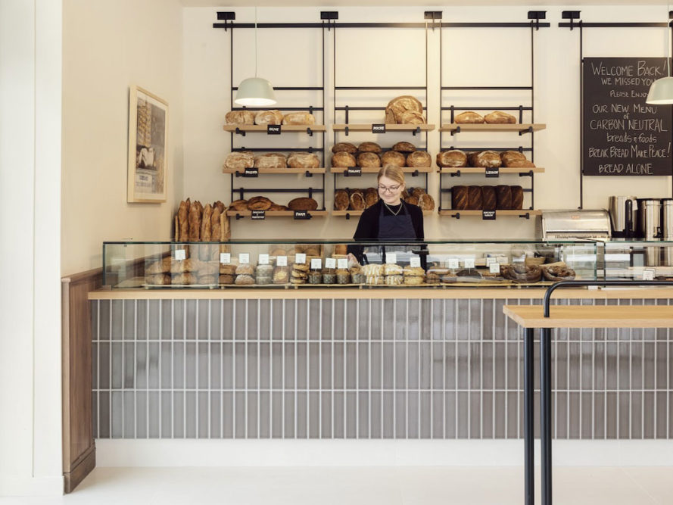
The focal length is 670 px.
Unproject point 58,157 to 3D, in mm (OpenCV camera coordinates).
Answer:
(-1167, -397, 2794)

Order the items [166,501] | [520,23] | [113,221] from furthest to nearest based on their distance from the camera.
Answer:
[520,23]
[113,221]
[166,501]

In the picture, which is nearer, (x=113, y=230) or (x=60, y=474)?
(x=60, y=474)

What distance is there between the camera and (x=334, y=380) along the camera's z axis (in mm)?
3123

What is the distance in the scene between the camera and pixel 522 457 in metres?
3.14

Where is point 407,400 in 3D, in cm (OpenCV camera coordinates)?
(33, 70, 314)

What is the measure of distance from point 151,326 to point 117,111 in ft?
3.92

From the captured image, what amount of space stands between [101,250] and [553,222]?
3.17 meters

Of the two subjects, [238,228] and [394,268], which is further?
[238,228]

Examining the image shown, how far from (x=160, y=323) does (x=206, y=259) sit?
375 mm

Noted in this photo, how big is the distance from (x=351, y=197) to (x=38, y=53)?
2.50m

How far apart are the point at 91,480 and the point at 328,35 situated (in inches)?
138

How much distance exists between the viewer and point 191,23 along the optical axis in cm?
505

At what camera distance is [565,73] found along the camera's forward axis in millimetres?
5055

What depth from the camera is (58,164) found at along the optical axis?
9.18ft

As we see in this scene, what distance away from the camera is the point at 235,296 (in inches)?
121

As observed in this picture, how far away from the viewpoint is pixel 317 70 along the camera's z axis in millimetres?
5050

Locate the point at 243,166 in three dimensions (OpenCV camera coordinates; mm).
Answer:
(-662, -608, 4744)

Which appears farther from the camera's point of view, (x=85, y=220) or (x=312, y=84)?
(x=312, y=84)

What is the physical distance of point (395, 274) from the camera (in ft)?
10.2

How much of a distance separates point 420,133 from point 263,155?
3.91 feet

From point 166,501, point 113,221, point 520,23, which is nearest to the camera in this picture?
point 166,501

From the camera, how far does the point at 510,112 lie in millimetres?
5051
